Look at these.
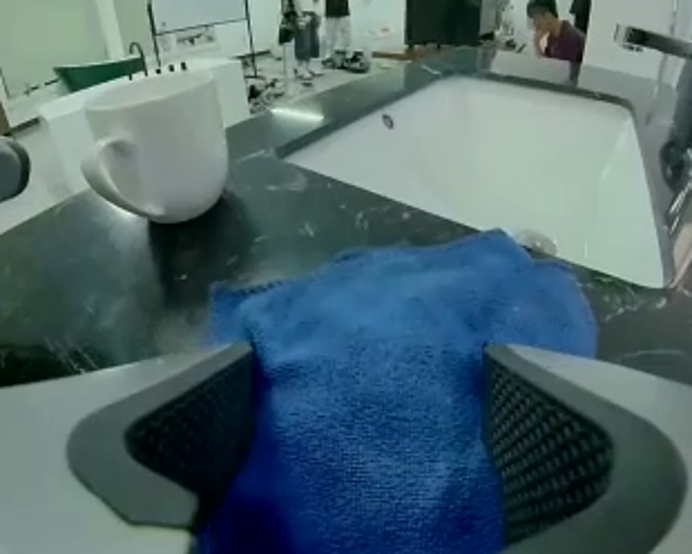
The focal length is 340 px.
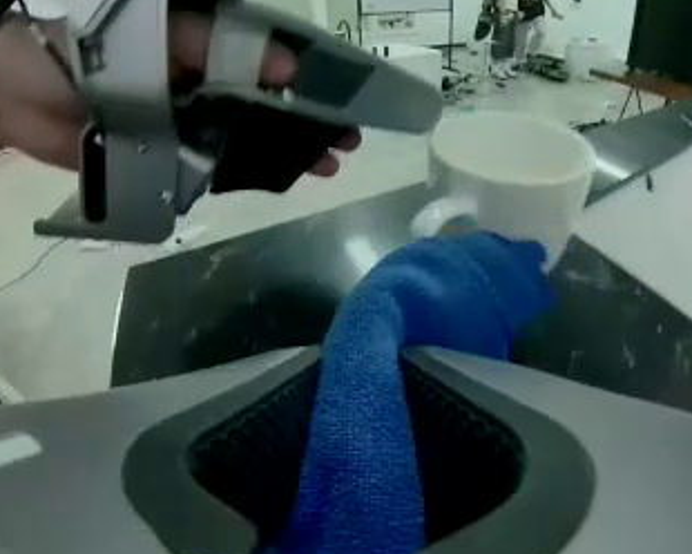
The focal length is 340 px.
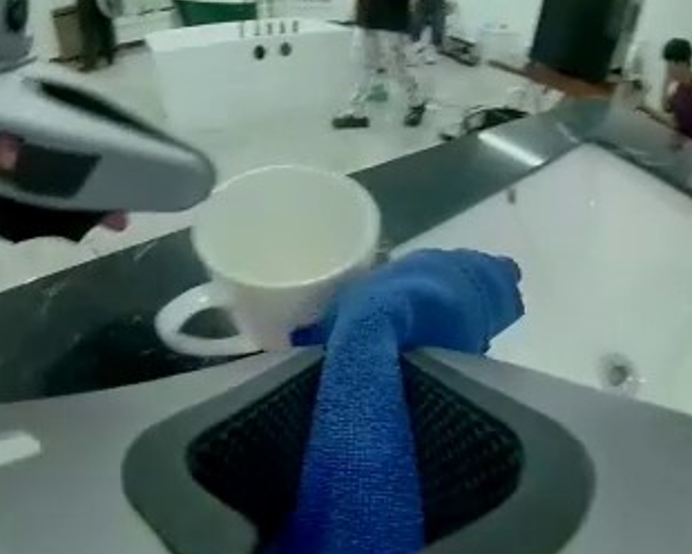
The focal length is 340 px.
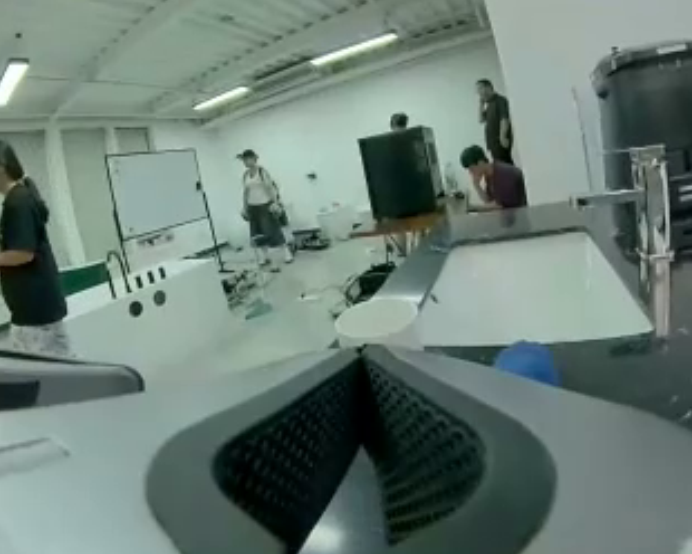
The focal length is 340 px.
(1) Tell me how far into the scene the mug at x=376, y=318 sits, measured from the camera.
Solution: 33.6 centimetres
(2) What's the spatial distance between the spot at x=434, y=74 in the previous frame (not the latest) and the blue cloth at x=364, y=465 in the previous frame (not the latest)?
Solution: 384.6 centimetres
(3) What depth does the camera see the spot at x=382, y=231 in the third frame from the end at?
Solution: 22.9 centimetres
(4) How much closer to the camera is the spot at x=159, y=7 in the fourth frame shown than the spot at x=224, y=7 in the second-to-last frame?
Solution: 73.7 centimetres
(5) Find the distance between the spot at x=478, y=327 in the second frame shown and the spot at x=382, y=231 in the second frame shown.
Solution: 12.2 centimetres
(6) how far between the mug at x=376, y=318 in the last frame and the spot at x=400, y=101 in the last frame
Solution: 441.2 centimetres
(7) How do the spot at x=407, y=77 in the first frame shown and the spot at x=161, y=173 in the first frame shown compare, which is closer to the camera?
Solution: The spot at x=161, y=173 in the first frame shown
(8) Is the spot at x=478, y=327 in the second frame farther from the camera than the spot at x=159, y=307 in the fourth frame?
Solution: No
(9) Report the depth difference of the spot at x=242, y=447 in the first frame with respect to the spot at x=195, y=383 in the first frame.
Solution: 2.1 centimetres
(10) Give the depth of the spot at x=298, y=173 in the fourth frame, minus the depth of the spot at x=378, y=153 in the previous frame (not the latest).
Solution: 254.4 centimetres
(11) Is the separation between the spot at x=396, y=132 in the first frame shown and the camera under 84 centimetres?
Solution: Yes
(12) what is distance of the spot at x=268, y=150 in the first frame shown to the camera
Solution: 27.7 centimetres
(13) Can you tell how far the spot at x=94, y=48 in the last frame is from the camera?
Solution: 254.9 centimetres
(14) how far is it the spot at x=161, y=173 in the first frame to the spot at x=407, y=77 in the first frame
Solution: 42.8 centimetres
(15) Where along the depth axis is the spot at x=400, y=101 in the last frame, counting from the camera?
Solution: 400.7 centimetres
